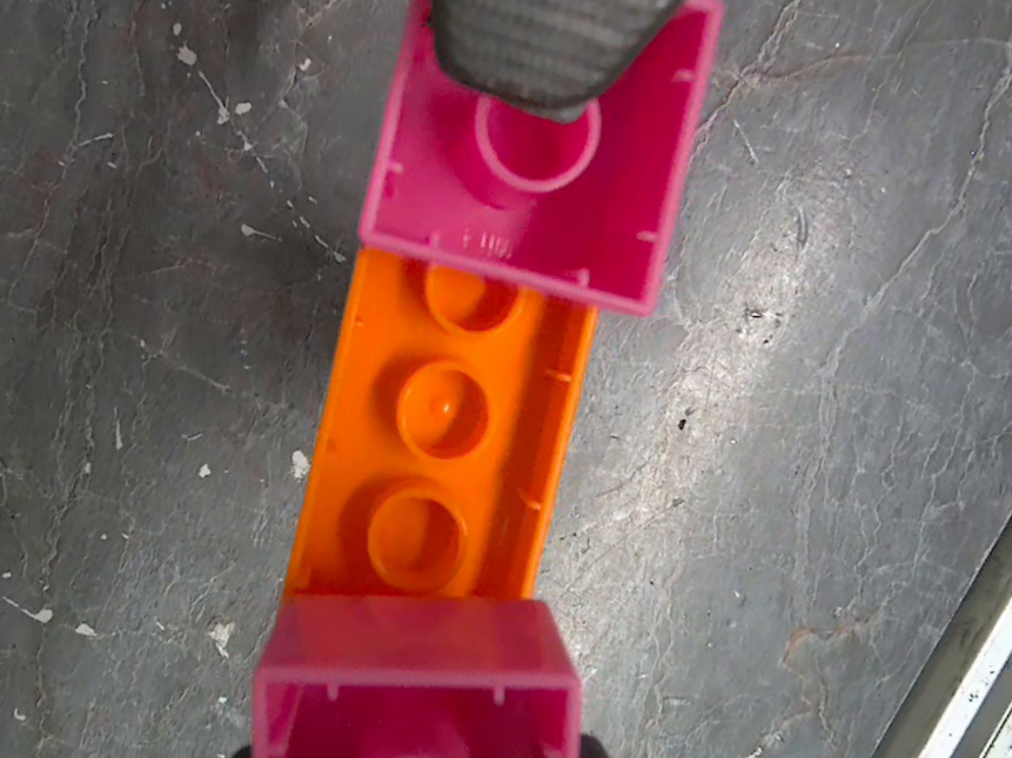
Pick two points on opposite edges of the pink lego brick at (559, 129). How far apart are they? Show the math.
Physical size ≈ 3.2 cm
Edge pixels: (391, 91), (689, 160)
Size in the image = √((689 − 391)² + (160 − 91)²) = 306 px
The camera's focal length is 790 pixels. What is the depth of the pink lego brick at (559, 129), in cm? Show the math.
Distance = focal length × physical size ÷ size in the image = 790 × 3.2 ÷ 306 = 8.3 cm
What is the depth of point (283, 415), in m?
0.23
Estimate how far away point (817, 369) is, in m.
0.23
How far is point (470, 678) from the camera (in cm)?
7.2
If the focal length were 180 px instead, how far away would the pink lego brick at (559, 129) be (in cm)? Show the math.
Distance = focal length × physical size ÷ size in the image = 180 × 3.2 ÷ 306 = 1.9 cm
